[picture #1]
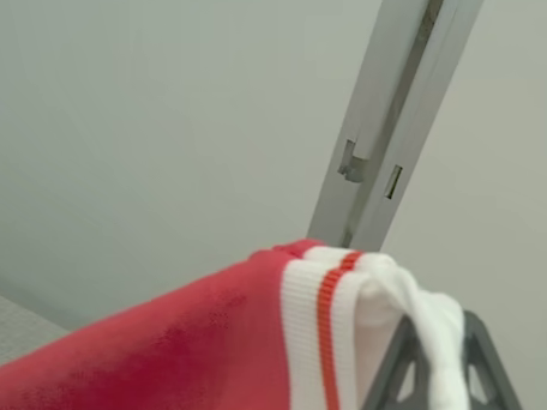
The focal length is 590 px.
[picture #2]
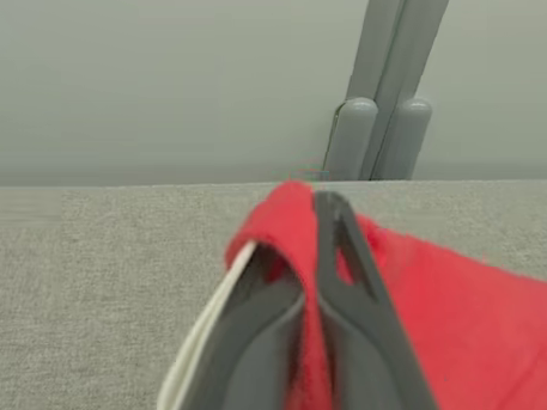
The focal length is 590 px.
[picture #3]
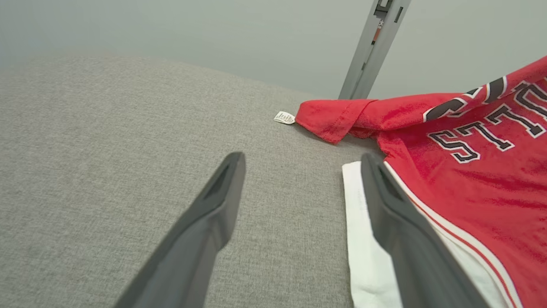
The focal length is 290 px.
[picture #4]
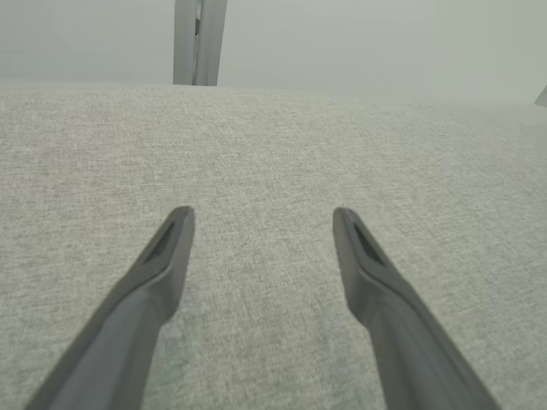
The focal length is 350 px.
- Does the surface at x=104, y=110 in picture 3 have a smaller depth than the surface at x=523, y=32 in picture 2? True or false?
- true
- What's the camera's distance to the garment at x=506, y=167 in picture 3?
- 26.0 cm
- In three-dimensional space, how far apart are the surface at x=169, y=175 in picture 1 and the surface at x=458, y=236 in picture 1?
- 32.2 cm
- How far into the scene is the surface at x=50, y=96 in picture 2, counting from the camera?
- 53.3 cm
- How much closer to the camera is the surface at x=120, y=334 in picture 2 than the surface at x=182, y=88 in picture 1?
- 42.6 cm
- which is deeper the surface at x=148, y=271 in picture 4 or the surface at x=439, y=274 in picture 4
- the surface at x=439, y=274 in picture 4
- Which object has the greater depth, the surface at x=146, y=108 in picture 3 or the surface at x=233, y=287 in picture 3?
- the surface at x=146, y=108 in picture 3
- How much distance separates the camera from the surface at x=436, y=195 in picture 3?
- 27.5 cm
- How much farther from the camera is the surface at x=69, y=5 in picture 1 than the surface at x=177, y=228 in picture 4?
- 59.9 cm
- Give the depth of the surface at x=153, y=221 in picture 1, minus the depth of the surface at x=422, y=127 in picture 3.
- 41.2 cm
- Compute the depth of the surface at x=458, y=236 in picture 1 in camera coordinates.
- 57.3 cm
